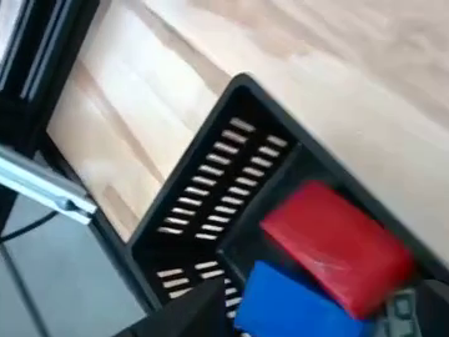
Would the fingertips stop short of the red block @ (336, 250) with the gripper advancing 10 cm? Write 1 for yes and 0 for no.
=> 0
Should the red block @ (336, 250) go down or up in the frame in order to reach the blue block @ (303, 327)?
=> down
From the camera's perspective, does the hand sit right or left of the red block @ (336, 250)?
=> left
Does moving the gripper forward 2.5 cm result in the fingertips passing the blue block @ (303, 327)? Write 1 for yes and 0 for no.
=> 0
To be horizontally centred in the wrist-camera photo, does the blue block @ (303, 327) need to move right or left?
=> left
